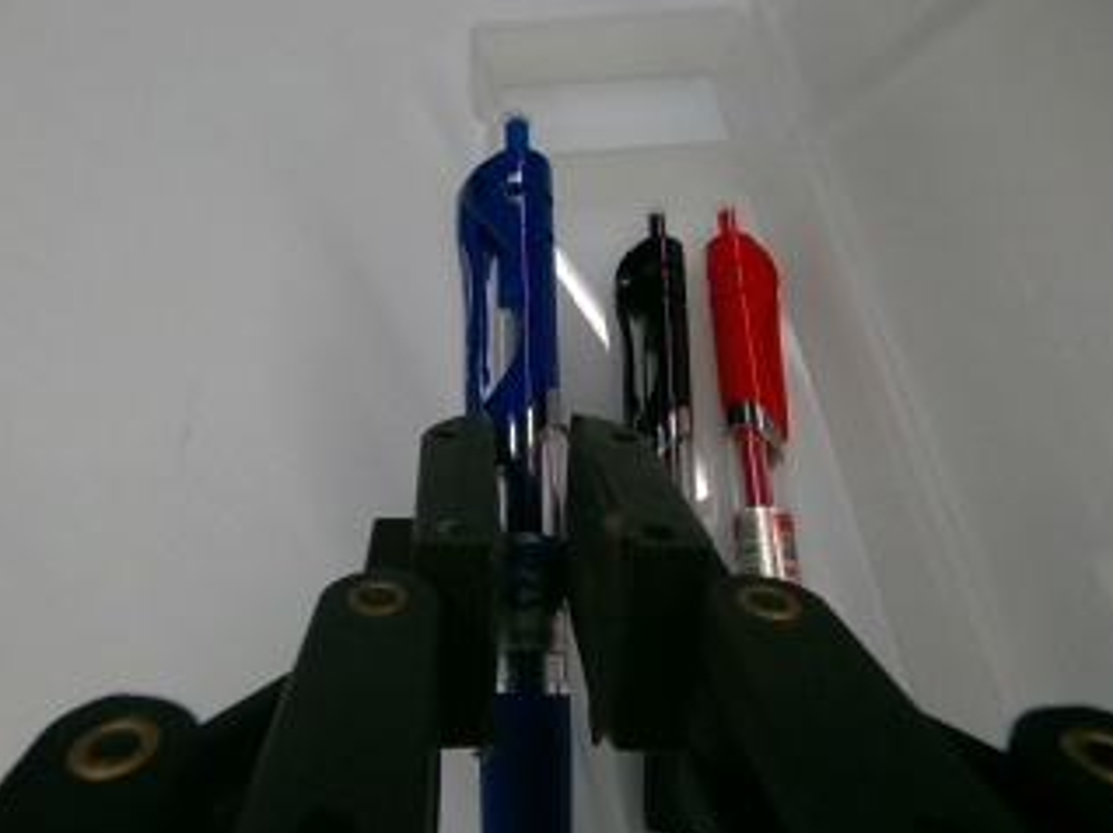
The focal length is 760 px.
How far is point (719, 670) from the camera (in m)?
0.06
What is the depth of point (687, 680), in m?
0.07
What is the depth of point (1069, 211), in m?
0.20
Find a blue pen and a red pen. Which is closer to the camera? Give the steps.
Blue pen: at (505, 218), depth ≈ 11.8 cm
Red pen: at (743, 271), depth ≈ 17.5 cm
Depths: 11.8 < 17.5
Closer to the camera: blue pen
